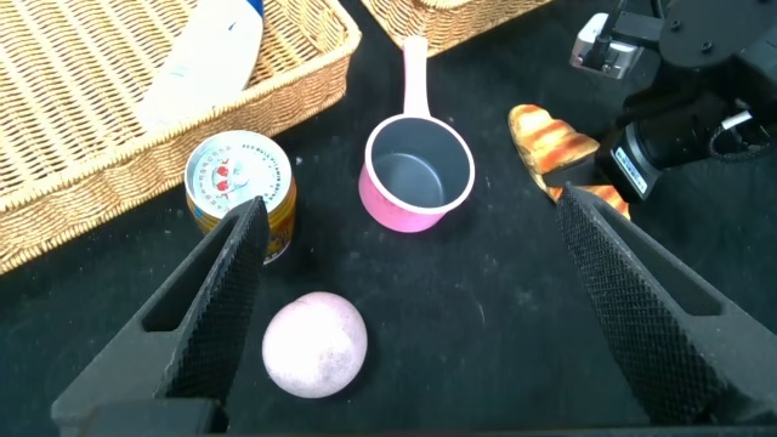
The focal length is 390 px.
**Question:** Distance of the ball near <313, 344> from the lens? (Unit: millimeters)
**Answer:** 241 millimetres

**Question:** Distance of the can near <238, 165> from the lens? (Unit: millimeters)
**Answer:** 235 millimetres

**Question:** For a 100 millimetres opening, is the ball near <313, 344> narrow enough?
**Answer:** yes

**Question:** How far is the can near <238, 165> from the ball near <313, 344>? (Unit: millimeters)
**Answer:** 118 millimetres

